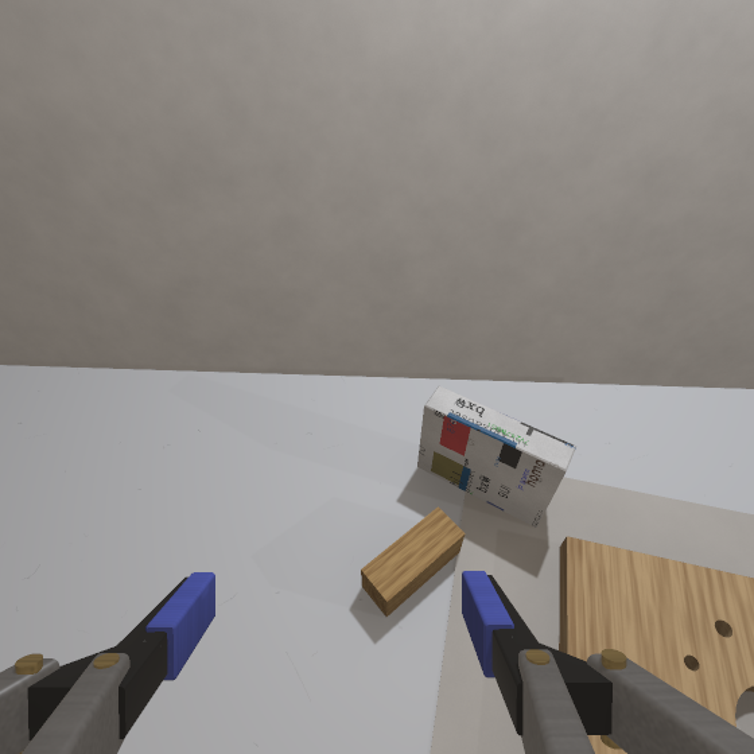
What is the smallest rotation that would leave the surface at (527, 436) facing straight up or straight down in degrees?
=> 0 degrees
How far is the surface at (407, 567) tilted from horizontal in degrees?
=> 0 degrees
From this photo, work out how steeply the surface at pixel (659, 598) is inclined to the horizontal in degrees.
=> 0 degrees
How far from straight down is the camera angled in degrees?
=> 42 degrees
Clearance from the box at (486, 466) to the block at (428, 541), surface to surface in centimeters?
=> 3 cm
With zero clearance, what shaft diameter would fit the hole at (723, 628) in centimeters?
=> 1 cm
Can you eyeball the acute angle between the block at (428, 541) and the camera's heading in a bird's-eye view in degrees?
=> 50 degrees
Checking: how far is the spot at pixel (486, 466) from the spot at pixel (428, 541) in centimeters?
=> 6 cm
